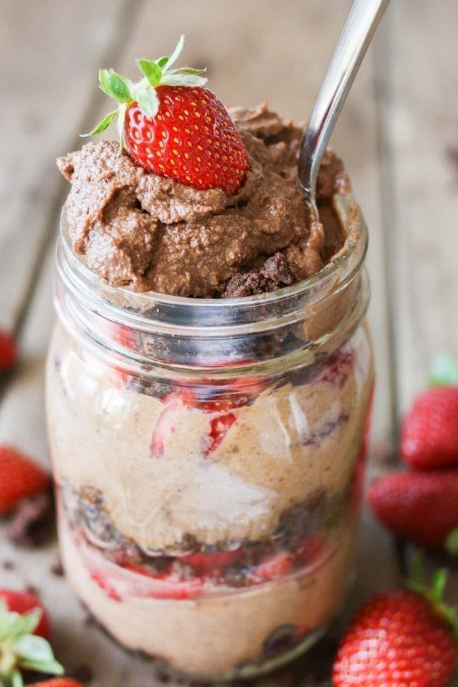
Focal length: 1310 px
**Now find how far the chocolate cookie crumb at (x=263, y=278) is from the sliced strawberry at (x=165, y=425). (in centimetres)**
4.5 cm

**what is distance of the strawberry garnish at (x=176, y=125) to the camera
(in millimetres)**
313 mm

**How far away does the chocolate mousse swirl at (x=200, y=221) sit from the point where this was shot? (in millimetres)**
315 mm

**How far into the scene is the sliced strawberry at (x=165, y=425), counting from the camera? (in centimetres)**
32.9 cm

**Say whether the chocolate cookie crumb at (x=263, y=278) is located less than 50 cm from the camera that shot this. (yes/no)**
yes

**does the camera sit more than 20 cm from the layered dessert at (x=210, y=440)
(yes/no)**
yes

